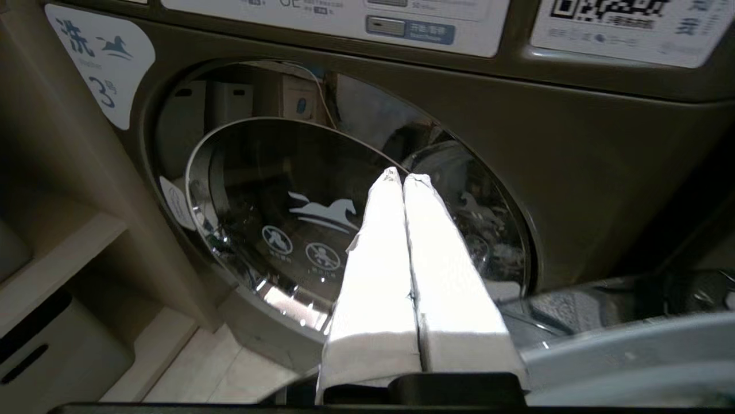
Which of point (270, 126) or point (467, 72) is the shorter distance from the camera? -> point (467, 72)
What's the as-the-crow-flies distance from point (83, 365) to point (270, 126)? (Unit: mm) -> 786 millimetres
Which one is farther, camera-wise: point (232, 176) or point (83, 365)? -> point (83, 365)
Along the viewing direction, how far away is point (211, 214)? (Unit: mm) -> 504 millimetres
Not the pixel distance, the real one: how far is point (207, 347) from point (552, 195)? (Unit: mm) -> 988 millimetres
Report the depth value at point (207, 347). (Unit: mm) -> 1013 millimetres
